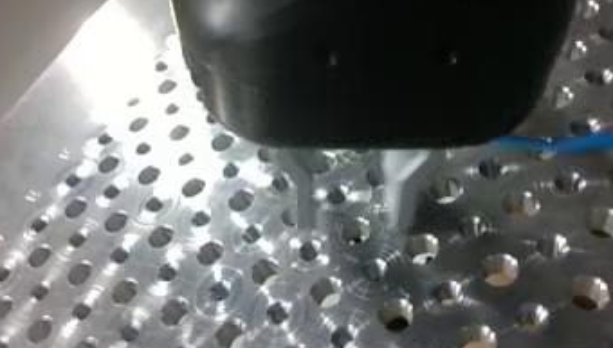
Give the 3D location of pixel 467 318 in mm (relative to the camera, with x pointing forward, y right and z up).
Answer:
(132, 39, -35)

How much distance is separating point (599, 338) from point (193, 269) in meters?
0.109

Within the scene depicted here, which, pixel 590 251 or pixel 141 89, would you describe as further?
pixel 141 89

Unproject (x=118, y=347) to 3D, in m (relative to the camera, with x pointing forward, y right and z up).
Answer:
(0.155, -0.054, -0.049)

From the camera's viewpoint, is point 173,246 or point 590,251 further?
point 173,246

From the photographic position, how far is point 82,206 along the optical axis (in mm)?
194

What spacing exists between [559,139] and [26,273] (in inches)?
6.78

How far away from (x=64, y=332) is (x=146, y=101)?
0.311 feet

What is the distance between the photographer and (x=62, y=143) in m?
0.218

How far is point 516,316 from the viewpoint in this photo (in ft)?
0.425

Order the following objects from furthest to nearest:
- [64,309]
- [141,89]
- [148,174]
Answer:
[141,89], [148,174], [64,309]

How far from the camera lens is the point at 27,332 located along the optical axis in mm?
167

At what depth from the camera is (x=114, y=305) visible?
0.538 feet

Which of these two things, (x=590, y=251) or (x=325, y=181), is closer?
(x=590, y=251)

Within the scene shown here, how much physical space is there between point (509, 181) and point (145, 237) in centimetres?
11.3

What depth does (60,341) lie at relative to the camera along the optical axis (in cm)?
16.2

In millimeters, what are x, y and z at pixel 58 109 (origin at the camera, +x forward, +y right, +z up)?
(233, -104, 27)

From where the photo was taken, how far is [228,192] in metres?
0.179

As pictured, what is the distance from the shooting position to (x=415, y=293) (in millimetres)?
140

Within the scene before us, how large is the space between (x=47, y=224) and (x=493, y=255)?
149mm

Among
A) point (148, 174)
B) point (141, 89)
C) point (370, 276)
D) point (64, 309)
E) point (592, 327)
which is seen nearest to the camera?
point (592, 327)

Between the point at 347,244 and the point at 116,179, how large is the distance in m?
0.092

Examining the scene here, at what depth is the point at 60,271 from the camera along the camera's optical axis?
17.8cm
